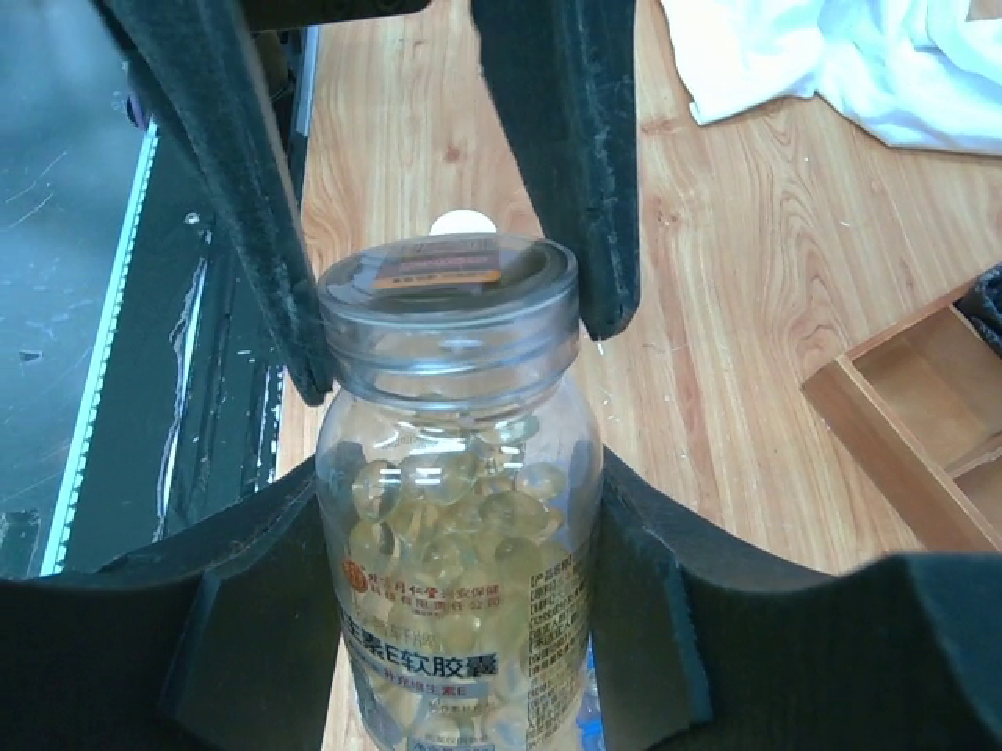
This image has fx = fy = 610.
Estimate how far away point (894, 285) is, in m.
0.434
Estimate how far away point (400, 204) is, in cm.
45.7
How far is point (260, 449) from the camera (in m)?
0.380
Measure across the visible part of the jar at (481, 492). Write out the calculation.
Physical size ≈ 4.7 cm
Edge pixels: (318, 492), (598, 492)
Apparent size = 598 - 318 = 280 px
